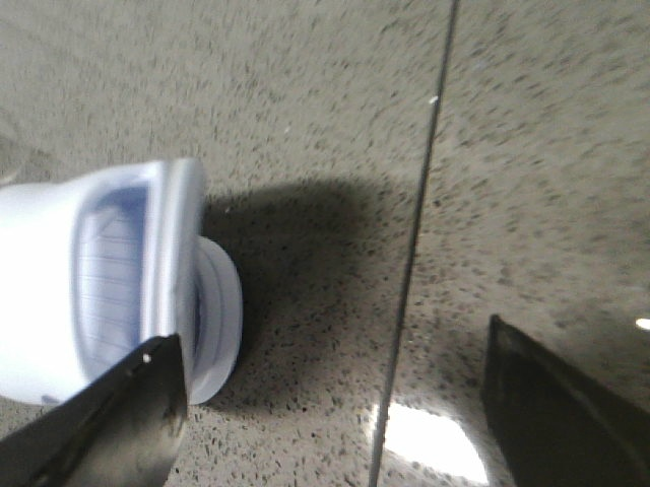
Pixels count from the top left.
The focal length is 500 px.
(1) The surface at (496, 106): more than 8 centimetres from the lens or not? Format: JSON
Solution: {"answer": true}
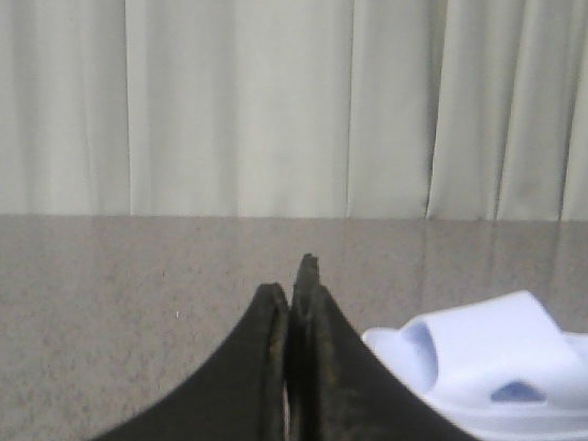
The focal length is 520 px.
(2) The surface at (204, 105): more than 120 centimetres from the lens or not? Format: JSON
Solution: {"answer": false}
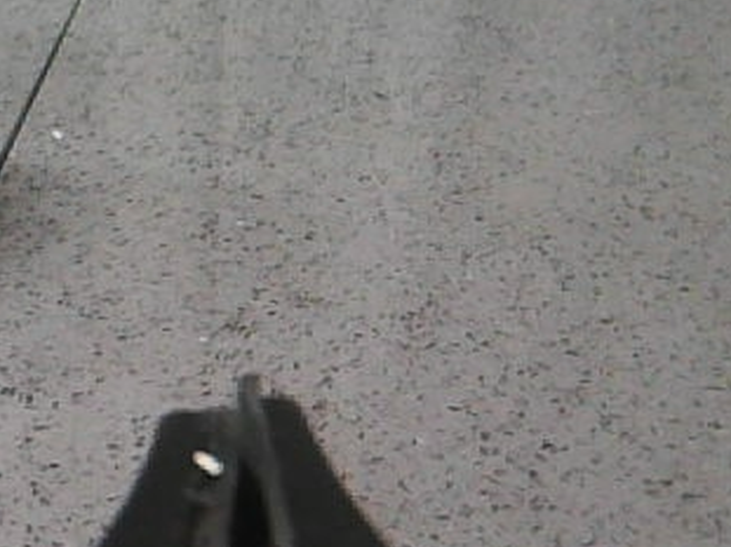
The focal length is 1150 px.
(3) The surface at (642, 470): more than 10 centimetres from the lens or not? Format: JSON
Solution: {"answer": true}
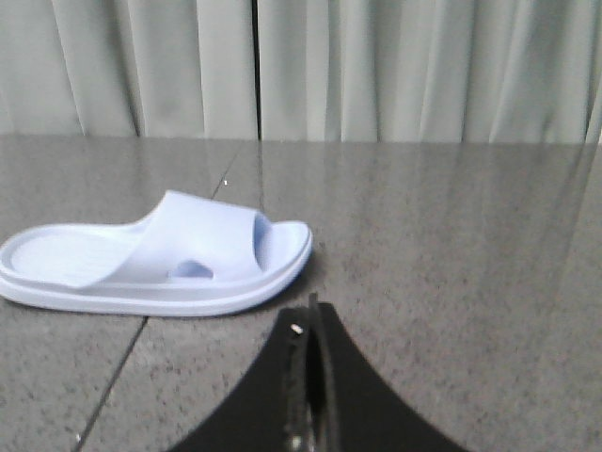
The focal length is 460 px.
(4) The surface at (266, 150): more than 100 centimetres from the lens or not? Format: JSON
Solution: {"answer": false}
